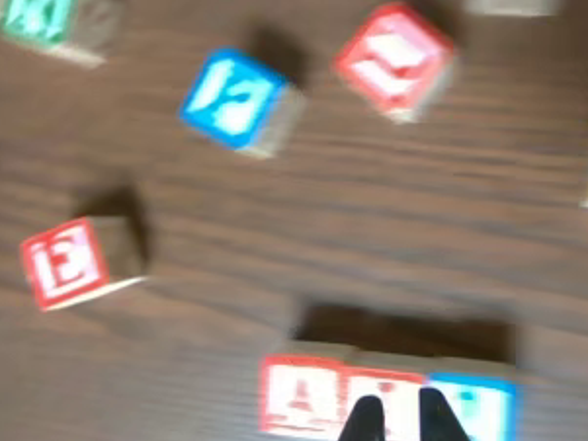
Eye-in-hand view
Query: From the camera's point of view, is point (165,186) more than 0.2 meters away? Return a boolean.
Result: True
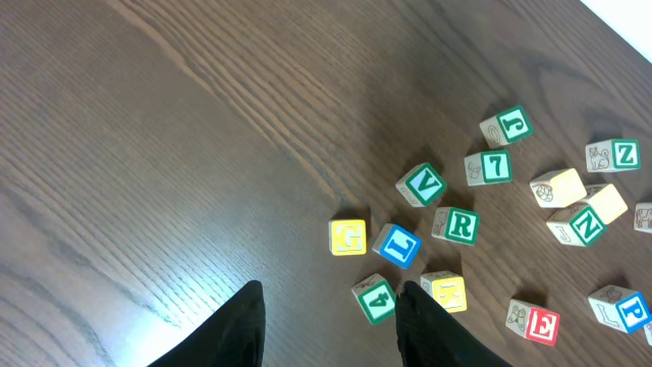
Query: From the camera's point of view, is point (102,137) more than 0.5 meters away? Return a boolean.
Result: False
